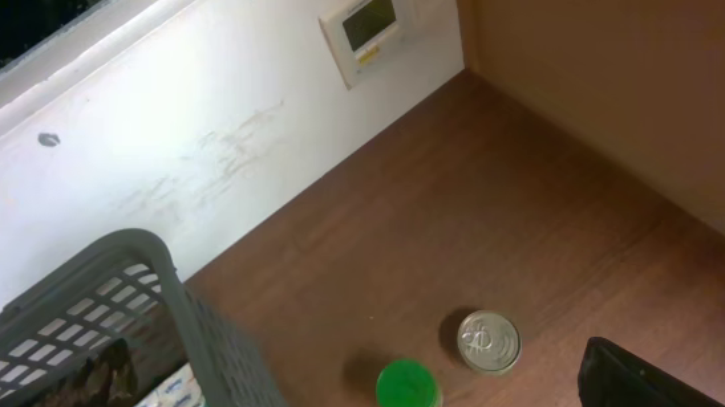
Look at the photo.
* **EE vertical move in image to aim at the green-lidded jar:** down
* **the green-lidded jar offset from the fingertips along pointing direction (m):** 0.27
* **the green-lidded jar left or right of hand:** right
